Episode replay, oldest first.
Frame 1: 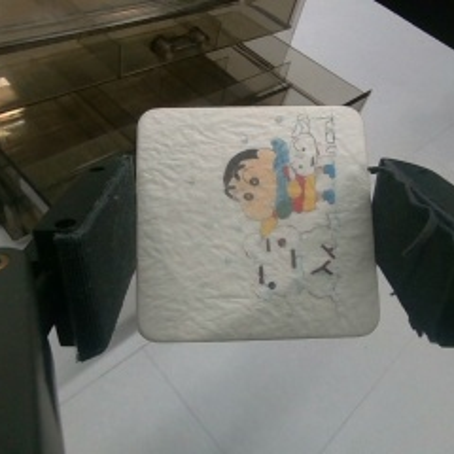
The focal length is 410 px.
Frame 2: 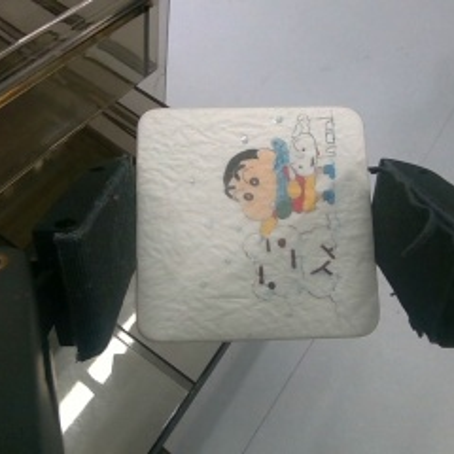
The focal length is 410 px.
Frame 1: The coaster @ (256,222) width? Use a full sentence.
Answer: In reality, the coaster @ (256,222) is 6.1 centimetres wide.
